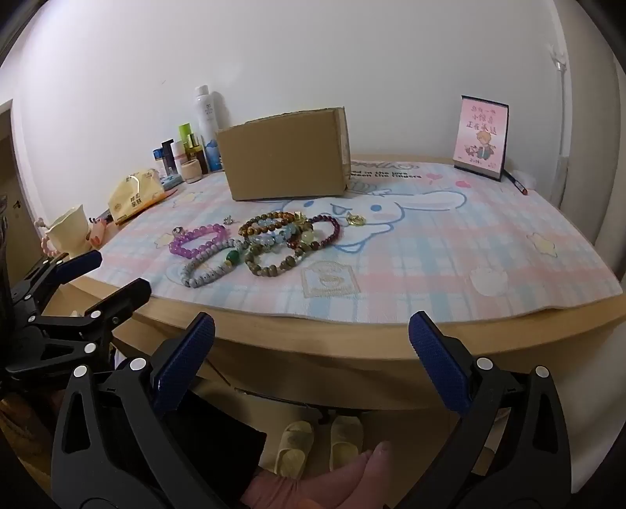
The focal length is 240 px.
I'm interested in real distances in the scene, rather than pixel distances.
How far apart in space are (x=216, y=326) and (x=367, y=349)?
0.368 ft

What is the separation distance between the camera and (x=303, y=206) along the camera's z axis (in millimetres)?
308

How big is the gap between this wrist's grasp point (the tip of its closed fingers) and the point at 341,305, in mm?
52

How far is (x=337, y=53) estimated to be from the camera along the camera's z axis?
1.340 feet

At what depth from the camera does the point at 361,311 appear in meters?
0.17

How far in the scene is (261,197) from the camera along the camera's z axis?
13.45 inches

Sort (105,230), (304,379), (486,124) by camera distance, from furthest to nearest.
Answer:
(105,230), (486,124), (304,379)

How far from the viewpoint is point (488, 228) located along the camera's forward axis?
0.24m

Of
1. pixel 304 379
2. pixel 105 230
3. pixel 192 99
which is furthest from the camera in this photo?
pixel 192 99

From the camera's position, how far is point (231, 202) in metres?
0.36

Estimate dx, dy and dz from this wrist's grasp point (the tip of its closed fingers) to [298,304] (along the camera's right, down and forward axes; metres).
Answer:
(-0.011, 0.005, 0.049)

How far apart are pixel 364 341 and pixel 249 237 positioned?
0.515ft

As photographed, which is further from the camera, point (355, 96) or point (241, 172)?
point (355, 96)

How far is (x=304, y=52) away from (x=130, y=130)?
64.4 cm

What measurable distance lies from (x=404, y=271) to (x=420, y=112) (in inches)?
19.04

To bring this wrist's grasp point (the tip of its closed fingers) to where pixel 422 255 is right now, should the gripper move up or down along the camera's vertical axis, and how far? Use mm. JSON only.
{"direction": "up", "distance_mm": 31}

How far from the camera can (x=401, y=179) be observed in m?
0.35

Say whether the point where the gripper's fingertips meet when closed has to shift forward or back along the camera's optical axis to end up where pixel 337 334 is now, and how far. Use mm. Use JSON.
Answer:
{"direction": "forward", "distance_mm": 28}

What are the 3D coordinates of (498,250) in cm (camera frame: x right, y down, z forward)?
(20.7, 0.1, 20.8)

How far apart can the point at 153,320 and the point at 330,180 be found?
261 mm

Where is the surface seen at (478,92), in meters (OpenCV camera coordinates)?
(0.435, -0.412, 0.412)

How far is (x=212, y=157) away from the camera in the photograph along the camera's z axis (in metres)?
0.56

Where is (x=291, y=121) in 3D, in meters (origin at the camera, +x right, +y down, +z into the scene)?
(-0.025, -0.158, 0.267)

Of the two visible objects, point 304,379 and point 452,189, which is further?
point 452,189

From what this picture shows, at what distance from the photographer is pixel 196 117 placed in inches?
19.87

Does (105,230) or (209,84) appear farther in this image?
(209,84)

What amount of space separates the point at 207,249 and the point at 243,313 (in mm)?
99
